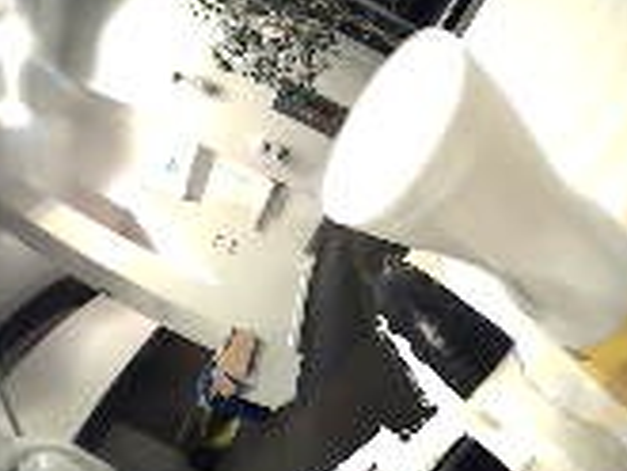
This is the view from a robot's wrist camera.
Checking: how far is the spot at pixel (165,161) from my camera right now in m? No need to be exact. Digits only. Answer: 3.6
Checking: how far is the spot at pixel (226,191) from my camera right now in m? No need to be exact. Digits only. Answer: 4.1
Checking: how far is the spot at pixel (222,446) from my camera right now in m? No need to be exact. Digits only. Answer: 3.7
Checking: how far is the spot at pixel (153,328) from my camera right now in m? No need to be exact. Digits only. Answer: 4.6
